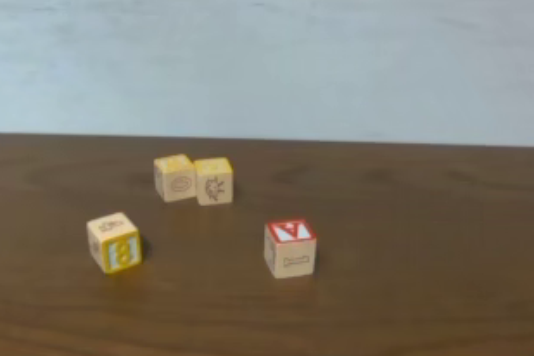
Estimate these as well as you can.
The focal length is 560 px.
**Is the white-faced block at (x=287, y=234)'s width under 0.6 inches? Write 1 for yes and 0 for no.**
0

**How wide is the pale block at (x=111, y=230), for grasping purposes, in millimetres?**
36

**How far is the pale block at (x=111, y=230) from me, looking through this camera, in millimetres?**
398

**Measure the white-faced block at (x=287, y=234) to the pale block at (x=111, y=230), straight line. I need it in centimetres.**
12.4

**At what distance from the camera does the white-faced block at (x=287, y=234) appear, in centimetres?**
38.5

